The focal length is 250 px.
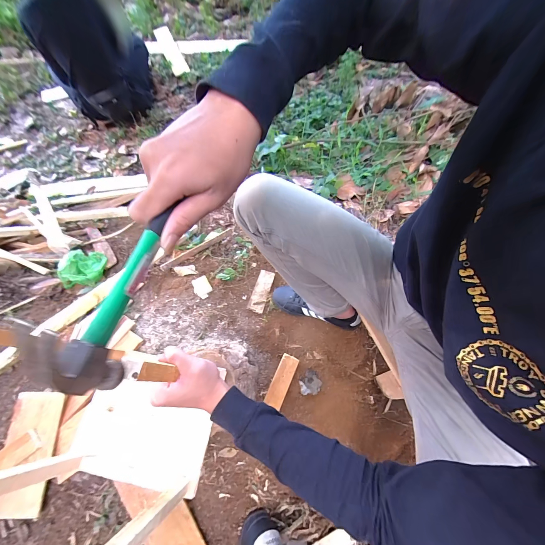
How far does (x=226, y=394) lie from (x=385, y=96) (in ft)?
5.218

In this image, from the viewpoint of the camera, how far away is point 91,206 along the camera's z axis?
1297mm

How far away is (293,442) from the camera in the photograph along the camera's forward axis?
0.321m

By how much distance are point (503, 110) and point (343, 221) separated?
0.303 meters

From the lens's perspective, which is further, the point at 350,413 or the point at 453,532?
the point at 350,413

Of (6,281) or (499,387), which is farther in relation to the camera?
(6,281)

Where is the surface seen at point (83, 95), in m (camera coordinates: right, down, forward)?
(-1.229, -1.149, 1.608)

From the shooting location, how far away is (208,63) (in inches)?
79.15

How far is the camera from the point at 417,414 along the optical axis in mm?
436

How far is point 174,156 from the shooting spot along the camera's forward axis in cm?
18.2

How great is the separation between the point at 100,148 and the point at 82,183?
42.3 centimetres

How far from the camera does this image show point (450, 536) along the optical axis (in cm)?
22.0

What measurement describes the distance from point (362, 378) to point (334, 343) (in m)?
0.117

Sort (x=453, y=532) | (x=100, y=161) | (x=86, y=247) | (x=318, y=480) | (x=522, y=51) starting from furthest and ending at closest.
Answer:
1. (x=100, y=161)
2. (x=86, y=247)
3. (x=318, y=480)
4. (x=453, y=532)
5. (x=522, y=51)

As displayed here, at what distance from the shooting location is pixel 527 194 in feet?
0.601

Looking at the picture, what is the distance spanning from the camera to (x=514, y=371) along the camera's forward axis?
0.747 ft

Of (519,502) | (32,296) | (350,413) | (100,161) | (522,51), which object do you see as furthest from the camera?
(100,161)

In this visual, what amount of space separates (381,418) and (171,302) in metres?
0.682

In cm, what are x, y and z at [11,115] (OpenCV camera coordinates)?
(-197.3, -118.7, 187.3)

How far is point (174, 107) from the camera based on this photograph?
194.9 centimetres

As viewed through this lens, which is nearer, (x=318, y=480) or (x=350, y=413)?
(x=318, y=480)

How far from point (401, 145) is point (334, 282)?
112.4 cm

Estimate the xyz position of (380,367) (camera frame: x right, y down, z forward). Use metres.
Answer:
(0.303, 0.267, 0.696)
